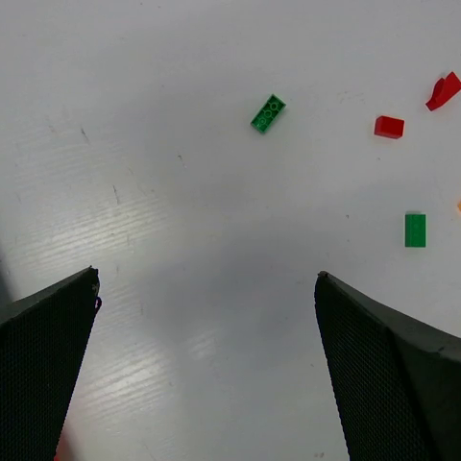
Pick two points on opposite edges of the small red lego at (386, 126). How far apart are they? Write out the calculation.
Physical span ≈ 2.6 cm
Opposite edges: (376, 124), (402, 130)
Span in pixels = √((402 − 376)² + (130 − 124)²) = 27 px
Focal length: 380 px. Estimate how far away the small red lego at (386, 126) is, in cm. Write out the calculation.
Distance from the camera = focal length × physical span / span in pixels = 380 × 2.6 / 27 = 36.6 cm
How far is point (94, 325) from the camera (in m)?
0.32
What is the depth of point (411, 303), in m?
0.36
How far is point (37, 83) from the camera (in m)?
0.32
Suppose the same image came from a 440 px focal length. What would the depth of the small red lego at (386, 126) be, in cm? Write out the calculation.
Distance from the camera = focal length × physical span / span in pixels = 440 × 2.6 / 27 = 42.4 cm
